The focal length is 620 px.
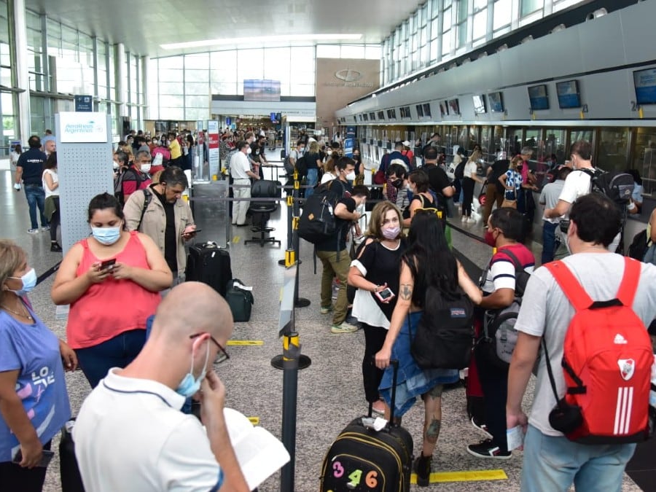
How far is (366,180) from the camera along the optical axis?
49.6 ft

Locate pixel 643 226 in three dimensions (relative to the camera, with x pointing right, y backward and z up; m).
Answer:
(4.72, -9.12, 0.29)

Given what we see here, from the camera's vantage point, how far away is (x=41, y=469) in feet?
9.22

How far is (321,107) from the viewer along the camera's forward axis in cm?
5245

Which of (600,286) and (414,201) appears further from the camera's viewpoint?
(414,201)

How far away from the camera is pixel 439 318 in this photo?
3.39 m

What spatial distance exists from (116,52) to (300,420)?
5390cm

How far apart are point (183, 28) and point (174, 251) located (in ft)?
148

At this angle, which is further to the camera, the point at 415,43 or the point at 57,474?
the point at 415,43

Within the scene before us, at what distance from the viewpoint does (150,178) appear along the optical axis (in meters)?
12.7

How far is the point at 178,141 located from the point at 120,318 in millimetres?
19894

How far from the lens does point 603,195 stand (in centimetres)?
273

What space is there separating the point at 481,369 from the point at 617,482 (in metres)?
1.63

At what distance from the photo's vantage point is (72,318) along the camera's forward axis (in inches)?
141

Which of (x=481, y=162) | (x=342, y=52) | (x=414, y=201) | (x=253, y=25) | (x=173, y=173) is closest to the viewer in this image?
(x=173, y=173)

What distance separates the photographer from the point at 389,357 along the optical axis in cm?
345

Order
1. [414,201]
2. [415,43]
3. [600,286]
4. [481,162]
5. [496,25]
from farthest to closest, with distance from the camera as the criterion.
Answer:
[415,43], [496,25], [481,162], [414,201], [600,286]

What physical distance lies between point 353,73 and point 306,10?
478 inches

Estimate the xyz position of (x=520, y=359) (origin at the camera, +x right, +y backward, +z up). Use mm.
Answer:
(770, -2468, -456)

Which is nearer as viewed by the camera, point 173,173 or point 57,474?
point 57,474

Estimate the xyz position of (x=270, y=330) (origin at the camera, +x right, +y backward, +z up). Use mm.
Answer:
(-614, -6747, -911)

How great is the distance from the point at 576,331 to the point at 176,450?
1.46 metres

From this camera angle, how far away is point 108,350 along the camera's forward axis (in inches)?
140
